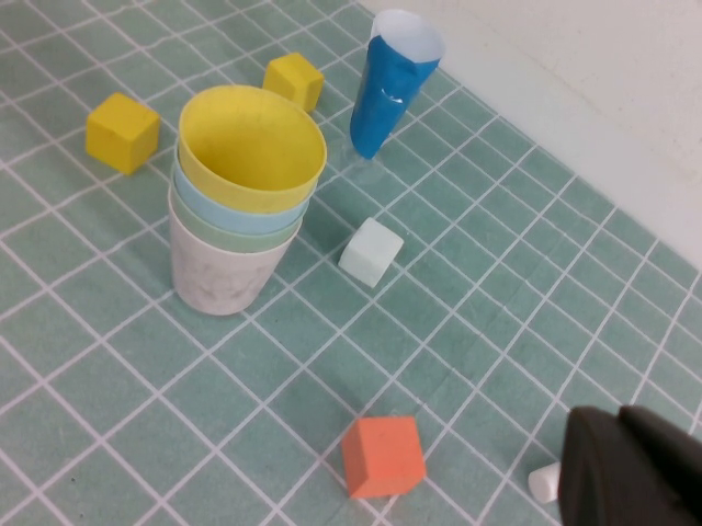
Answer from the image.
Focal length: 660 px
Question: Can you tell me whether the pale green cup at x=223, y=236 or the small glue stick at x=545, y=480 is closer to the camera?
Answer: The closer one is the pale green cup.

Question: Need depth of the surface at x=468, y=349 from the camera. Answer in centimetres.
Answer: It's about 50.9 cm away.

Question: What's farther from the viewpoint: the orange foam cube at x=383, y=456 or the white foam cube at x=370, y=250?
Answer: I'd go with the white foam cube.

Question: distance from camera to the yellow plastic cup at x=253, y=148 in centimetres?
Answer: About 39.6 cm from the camera.

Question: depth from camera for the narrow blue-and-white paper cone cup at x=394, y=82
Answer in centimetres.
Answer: The depth is 49.5 cm.

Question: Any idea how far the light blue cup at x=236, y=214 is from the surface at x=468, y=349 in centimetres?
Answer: Around 23.8 cm.

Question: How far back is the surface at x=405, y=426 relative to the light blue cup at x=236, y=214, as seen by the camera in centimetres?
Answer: My estimate is 5.7 cm.

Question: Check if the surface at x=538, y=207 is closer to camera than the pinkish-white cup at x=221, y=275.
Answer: no

